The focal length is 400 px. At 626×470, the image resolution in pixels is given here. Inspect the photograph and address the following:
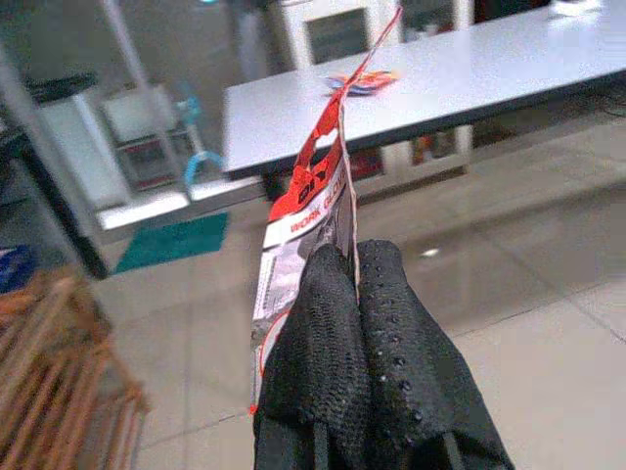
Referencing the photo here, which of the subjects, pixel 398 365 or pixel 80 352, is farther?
pixel 80 352

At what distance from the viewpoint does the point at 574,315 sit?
1.02 metres

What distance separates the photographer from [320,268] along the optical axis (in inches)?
3.11

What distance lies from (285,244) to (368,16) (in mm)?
1467

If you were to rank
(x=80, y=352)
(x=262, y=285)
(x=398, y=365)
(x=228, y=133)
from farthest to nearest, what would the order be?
(x=80, y=352)
(x=228, y=133)
(x=262, y=285)
(x=398, y=365)

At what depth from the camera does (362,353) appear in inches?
2.43

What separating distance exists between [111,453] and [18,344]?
378 millimetres

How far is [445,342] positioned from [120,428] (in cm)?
111.2

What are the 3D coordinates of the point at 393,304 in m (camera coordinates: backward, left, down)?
(-0.068, -0.014, 0.012)

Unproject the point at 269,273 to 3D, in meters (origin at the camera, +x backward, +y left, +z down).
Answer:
(-0.156, 0.017, 0.015)

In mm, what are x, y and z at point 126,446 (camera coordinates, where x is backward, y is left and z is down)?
(-934, 442, 503)

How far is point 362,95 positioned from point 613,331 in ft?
2.79

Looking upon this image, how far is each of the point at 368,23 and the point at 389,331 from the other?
154.8cm

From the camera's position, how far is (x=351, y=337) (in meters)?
0.06

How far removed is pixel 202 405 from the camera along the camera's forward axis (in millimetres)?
1013

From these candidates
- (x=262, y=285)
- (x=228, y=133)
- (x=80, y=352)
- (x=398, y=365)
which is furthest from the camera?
(x=80, y=352)

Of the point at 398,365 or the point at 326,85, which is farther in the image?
the point at 326,85

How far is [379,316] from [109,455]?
1.08 metres

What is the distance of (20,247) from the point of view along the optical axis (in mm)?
1015

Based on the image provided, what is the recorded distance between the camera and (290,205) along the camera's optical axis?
0.536 ft

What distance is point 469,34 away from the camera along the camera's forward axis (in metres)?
0.99

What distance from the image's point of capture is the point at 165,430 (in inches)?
38.25
